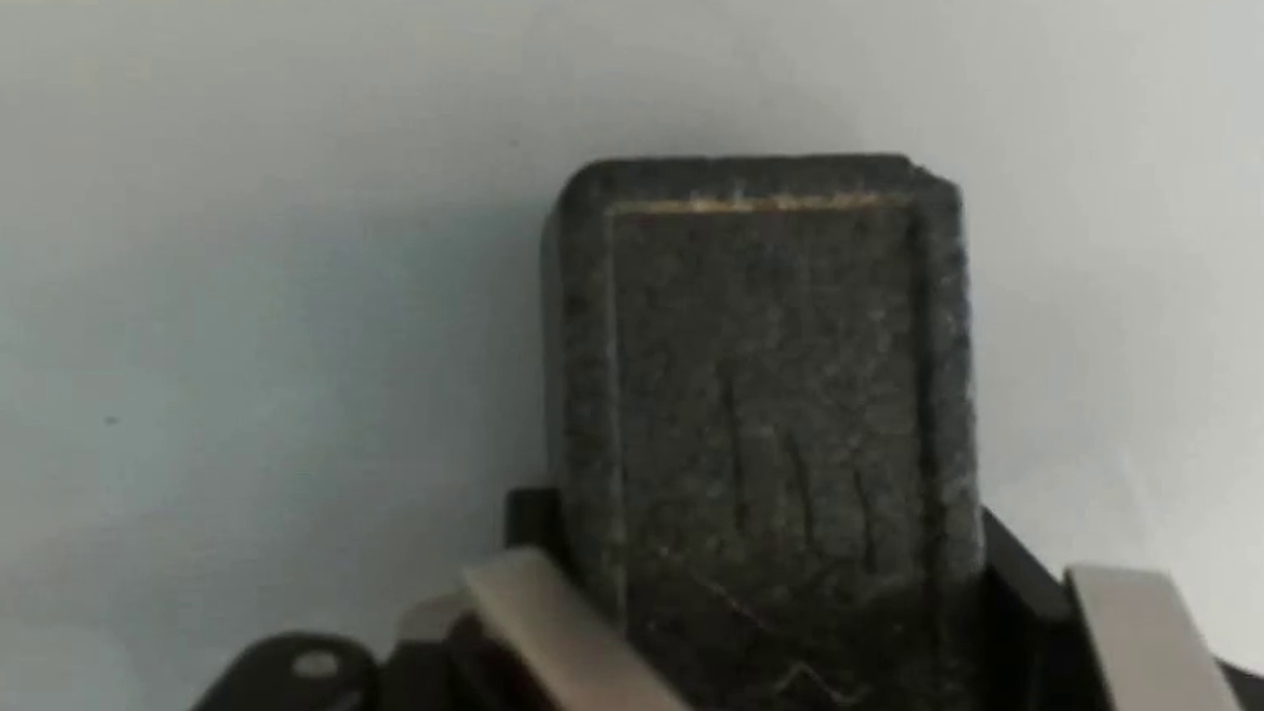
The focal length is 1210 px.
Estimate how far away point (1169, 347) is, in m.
0.179
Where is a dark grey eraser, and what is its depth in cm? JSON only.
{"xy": [771, 371], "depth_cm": 14.2}
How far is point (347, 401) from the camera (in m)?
0.175
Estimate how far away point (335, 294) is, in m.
0.175
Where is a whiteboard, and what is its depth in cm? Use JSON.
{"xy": [210, 122], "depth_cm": 17.7}
